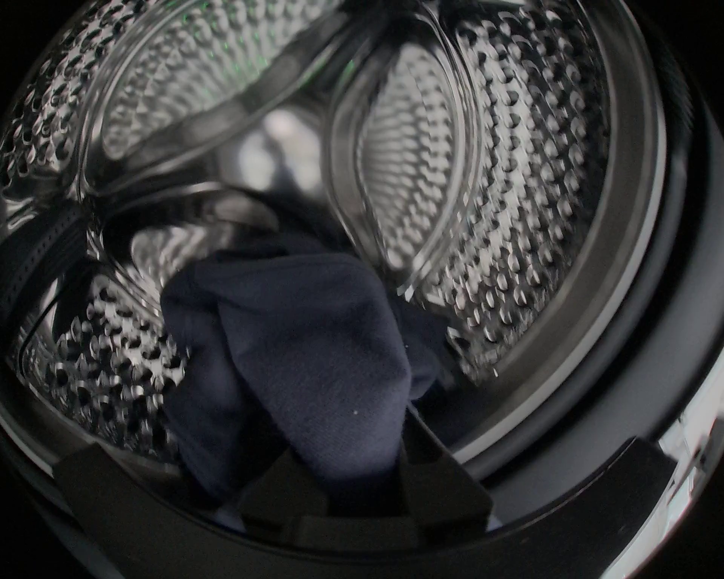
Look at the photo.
**Question:** How much distance separates the camera from the spot at column 380, row 109?
**Answer:** 6.3 in.

